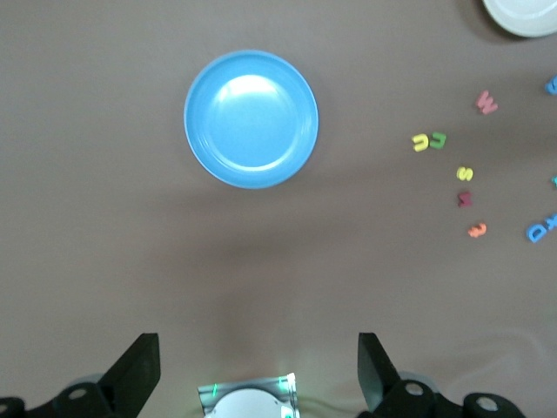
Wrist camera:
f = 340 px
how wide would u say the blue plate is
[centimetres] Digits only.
19.7
